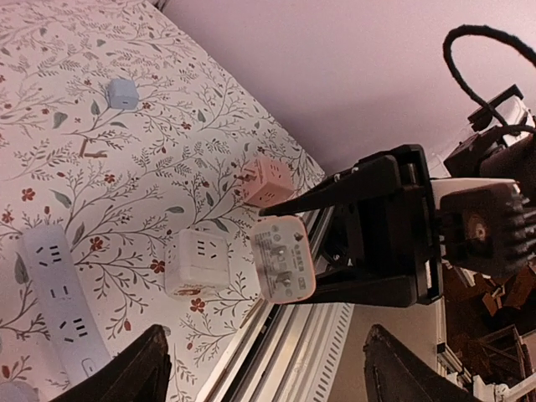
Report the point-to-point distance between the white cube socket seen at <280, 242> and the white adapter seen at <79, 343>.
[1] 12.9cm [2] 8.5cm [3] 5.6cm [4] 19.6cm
[4]
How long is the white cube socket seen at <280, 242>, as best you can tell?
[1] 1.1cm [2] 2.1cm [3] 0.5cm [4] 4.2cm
[4]
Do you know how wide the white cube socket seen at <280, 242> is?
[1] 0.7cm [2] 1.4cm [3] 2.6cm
[3]
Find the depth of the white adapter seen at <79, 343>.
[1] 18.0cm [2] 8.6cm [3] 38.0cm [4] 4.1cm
[1]
